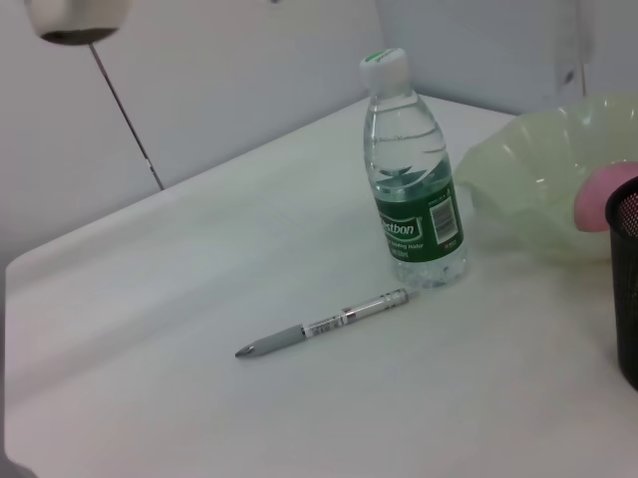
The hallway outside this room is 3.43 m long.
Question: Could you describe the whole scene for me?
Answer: A white tabletop holds a clear plastic bottle with a green label and a pen with a grey grip. On the right are a pale green wavy-edged bowl, a rounded pink object and part of a black mesh container. Light grey panels stand behind the table.

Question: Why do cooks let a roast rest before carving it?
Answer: So it keeps its juices

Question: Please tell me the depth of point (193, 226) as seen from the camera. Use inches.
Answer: 27.6 in

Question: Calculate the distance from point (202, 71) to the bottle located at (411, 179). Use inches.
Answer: 19.3 in

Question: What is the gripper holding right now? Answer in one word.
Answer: Nothing

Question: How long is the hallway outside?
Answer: 3.43 m

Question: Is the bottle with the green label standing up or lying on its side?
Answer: Standing upright

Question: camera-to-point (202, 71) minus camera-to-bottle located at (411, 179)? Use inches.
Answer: 15.5 in

